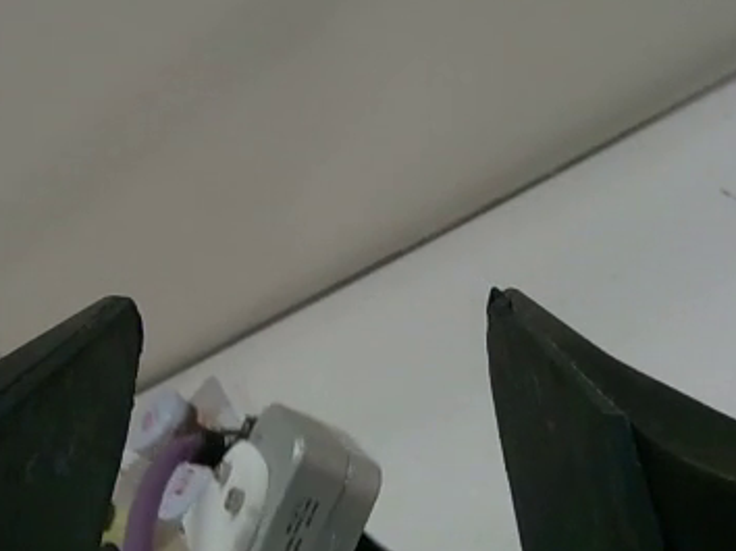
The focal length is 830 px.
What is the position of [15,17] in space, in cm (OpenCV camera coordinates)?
(-30.6, -22.4, 68.6)

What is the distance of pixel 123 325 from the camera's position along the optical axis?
0.446 ft

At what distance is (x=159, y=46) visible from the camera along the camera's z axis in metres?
0.693

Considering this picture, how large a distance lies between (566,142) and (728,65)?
0.144m

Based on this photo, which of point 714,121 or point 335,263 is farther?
point 335,263

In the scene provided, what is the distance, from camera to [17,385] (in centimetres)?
9.8

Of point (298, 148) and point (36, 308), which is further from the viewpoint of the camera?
point (36, 308)

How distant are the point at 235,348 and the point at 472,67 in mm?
418

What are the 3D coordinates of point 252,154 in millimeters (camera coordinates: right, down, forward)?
(-109, -114, 768)

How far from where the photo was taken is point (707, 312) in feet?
1.724

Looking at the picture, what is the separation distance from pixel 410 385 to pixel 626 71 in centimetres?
31.3

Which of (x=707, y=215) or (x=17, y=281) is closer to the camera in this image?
(x=707, y=215)

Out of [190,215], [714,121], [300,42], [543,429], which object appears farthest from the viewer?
[190,215]

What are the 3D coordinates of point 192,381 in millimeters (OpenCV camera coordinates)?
(-200, 119, 940)

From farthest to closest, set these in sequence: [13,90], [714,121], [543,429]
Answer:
[13,90]
[714,121]
[543,429]

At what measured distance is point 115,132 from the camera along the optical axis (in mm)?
764

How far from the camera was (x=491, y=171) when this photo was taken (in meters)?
0.757

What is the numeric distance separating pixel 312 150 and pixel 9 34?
289 mm

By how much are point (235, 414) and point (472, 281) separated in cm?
27.7

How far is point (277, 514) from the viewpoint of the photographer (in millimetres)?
179

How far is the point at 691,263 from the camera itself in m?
0.559

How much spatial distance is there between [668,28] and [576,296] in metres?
0.229

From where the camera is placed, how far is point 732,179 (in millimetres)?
581
